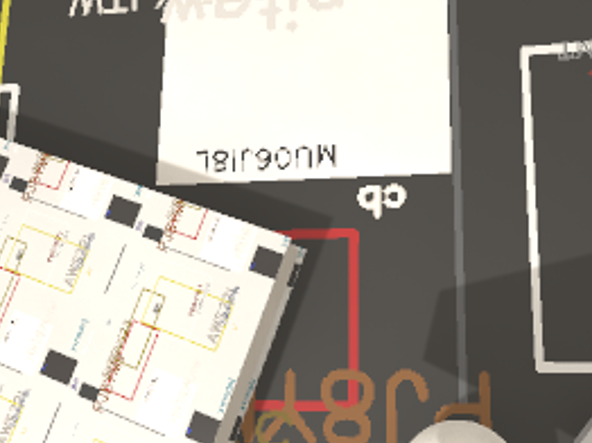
Point (x=138, y=75) or point (x=93, y=299): which one is farther away from the camera? point (x=138, y=75)
What distance is point (x=86, y=435) from the camera at? No need to be exact. roughly 238 mm
What is the depth value of point (x=319, y=263)? No need to be exact. roughly 254 mm
Checking: how far is point (x=432, y=202) from my camera right now? No need to be exact. roughly 249 mm
